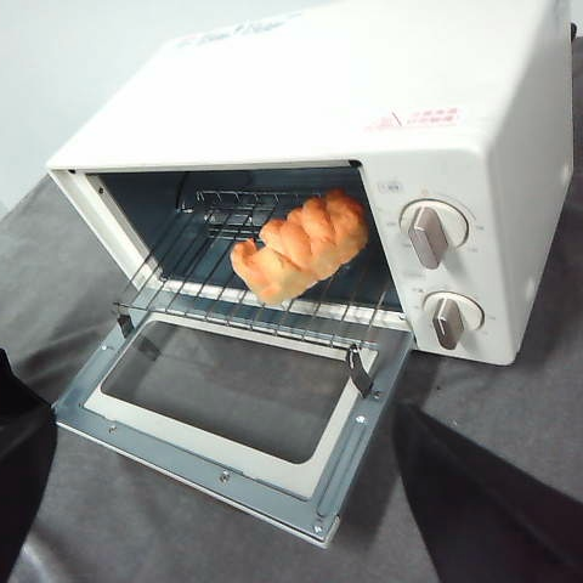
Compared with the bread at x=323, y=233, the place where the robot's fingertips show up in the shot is lower.
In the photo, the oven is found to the right of the gripper.
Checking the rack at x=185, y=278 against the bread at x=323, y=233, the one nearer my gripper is the bread.
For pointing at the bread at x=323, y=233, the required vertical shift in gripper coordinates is down.
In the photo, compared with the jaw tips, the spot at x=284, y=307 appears higher.
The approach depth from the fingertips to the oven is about 0.301 m.
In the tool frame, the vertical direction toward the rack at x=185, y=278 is down.
